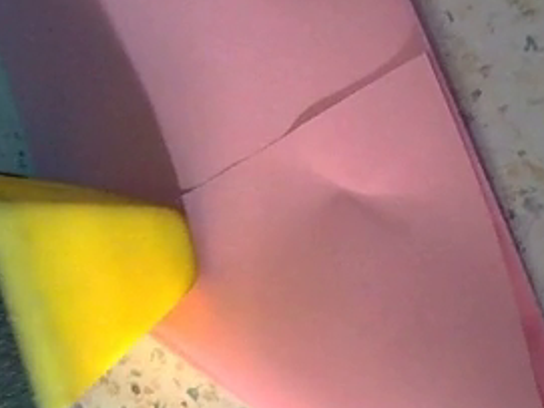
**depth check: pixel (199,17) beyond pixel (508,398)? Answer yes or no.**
yes

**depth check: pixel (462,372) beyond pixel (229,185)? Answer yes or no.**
no

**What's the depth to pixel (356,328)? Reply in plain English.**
The camera is 13.0 centimetres from pixel (356,328).

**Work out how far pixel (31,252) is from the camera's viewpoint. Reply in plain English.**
Roughly 12.2 centimetres from the viewpoint.

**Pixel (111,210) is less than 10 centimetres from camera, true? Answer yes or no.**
no

